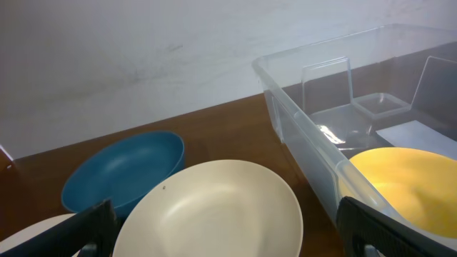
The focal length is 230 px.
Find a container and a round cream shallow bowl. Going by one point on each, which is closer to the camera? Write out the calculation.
Container: pixel (364, 82), depth ~ 46.2 cm
Round cream shallow bowl: pixel (221, 210), depth ~ 31.2 cm
Depths: 31.2 < 46.2
Closer: round cream shallow bowl
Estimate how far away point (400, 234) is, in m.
0.06
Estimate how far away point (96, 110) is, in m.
0.58
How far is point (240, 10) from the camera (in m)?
0.52
